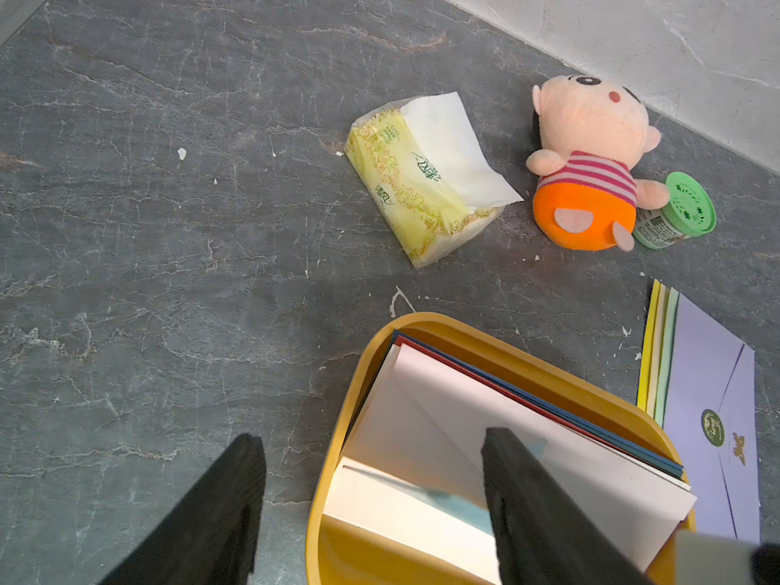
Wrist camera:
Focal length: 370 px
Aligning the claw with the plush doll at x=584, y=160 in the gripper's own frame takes 19.5 cm right and 0.1 cm up.
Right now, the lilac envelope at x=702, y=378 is 43.4 cm from the gripper tips.
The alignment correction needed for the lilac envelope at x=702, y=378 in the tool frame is 32.9 cm right and 18.8 cm down.
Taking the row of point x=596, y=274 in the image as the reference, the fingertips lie below it.
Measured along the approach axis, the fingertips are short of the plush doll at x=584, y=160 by 27.6 cm.
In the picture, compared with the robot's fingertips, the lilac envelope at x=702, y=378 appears higher.
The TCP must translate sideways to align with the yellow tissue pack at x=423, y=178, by 4.1 cm right.
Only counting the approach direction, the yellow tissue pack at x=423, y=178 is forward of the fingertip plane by 23.0 cm.
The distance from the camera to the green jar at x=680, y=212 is 37.9 cm.
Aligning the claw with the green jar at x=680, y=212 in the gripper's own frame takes 31.6 cm right and 5.3 cm down.
